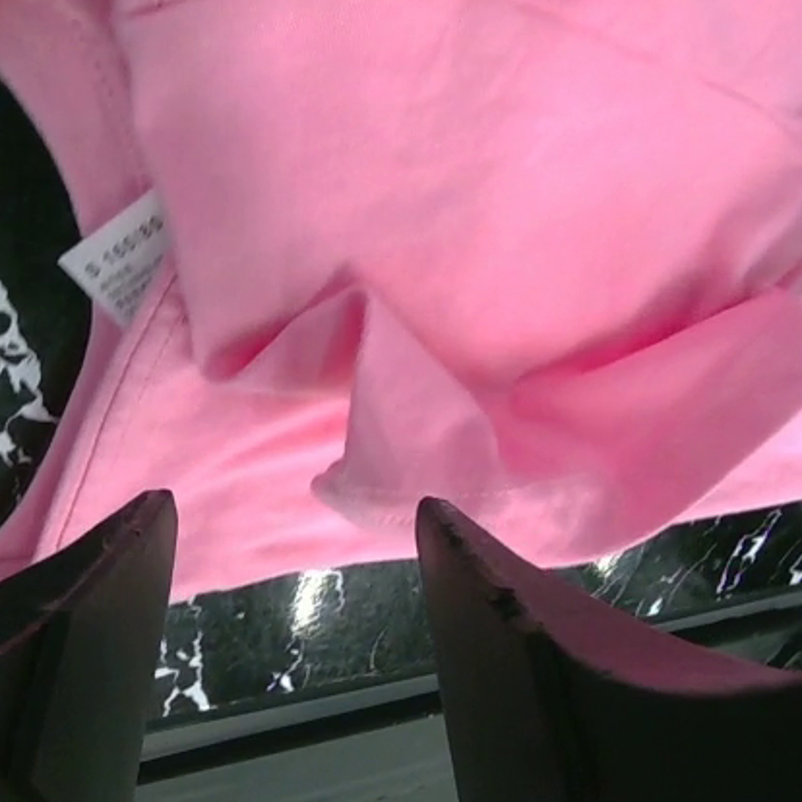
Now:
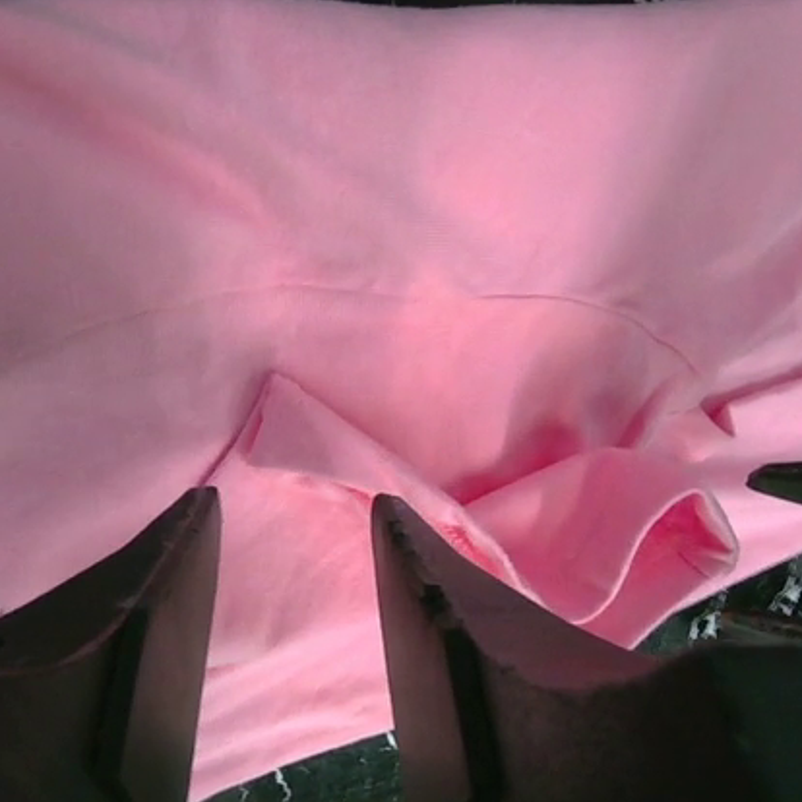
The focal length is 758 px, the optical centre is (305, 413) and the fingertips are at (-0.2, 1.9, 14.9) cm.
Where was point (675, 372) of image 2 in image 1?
out of view
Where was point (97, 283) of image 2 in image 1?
out of view
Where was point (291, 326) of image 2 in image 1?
[513, 60]
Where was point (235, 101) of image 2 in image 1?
out of view
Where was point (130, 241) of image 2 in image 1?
out of view
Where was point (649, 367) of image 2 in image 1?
out of view
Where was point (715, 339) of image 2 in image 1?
out of view
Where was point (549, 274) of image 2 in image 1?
[769, 76]
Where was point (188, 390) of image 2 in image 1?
[402, 100]
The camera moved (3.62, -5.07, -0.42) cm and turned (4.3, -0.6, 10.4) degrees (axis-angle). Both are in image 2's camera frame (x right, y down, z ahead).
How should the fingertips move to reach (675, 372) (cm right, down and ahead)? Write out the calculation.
Match in image 1: out of view, so can't triangulate
Depth by eye: about 21.7 cm
Right of the camera = (x - centre x) * depth / focal length = (675 - 305) * 21.7 / 758 = 10.6 cm
Down from the camera = (y - centre y) * depth / focal length = (372 - 413) * 21.7 / 758 = -1.2 cm
Offset = (right, down, depth) - fingertips = (10.6, -1.2, 21.7) - (-0.2, 1.9, 14.9) = (10.8, -3.1, 6.8) cm
Between the fingers? no
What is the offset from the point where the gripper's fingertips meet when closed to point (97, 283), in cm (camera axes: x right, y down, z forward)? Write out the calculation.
Match in image 1: out of view, so can't triangulate
Depth by eye: about 13.8 cm
Right of the camera = (x - centre x) * depth / focal length = (97 - 305) * 13.8 / 758 = -3.8 cm
Down from the camera = (y - centre y) * depth / focal length = (283 - 413) * 13.8 / 758 = -2.4 cm
Offset = (right, down, depth) - fingertips = (-3.8, -2.4, 13.8) - (-0.2, 1.9, 14.9) = (-3.6, -4.3, -1.1) cm
Between the fingers? no
